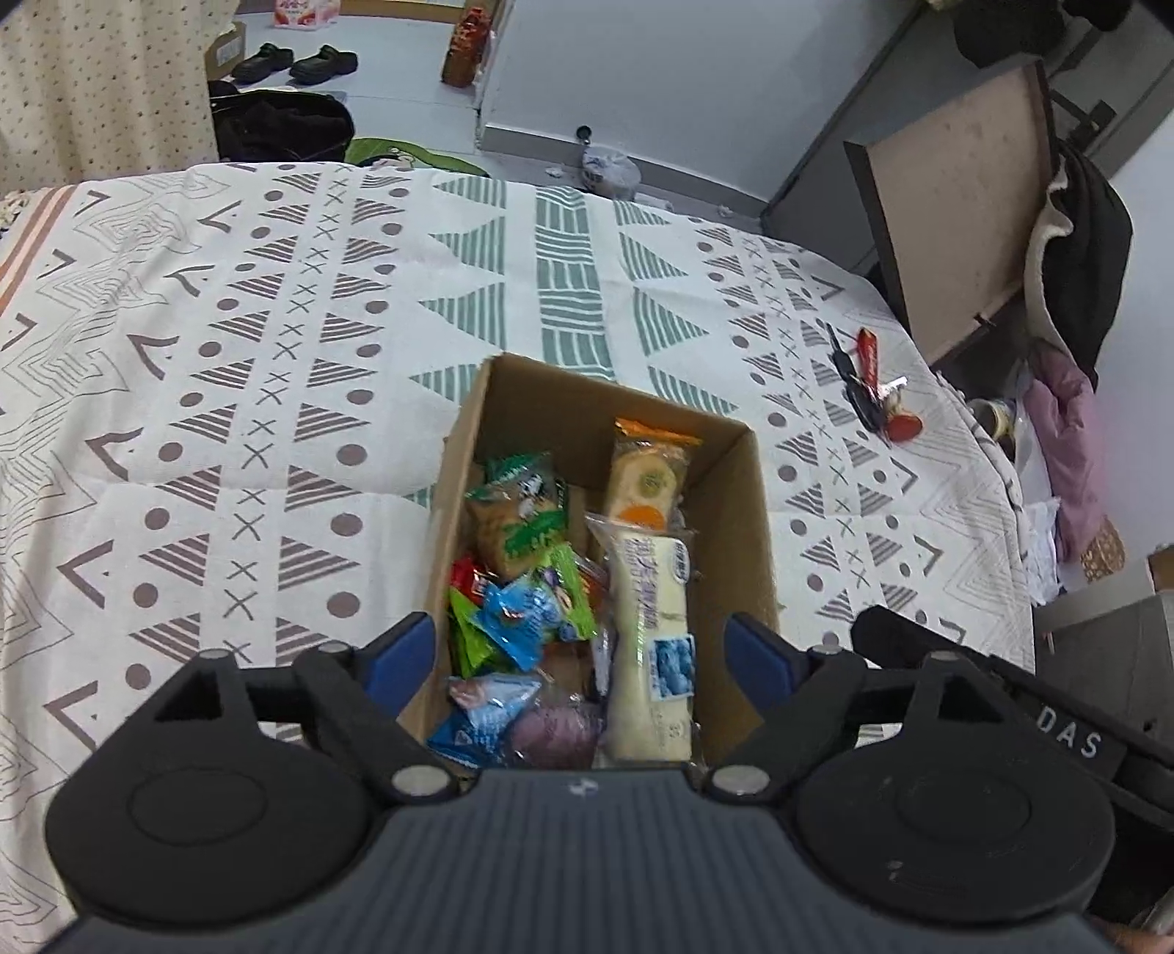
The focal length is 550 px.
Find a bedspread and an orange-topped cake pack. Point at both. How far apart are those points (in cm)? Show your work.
Bedspread: at (257, 368), depth ≈ 32.8 cm
Orange-topped cake pack: at (650, 478), depth ≈ 29.6 cm
Offset in the image plane ≈ 27.5 cm
Depth offset = 32.8 − 29.6 = 3.2 cm
Distance = √(offset in the image plane² + depth offset²) = √(27.5² + 3.2²) = 27.7 cm
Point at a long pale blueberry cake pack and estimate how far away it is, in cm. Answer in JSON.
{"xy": [654, 632], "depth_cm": 25.1}
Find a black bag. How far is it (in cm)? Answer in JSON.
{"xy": [279, 125], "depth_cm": 74.4}
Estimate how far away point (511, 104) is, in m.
1.230
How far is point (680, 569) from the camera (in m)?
0.275
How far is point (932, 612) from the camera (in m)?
0.417
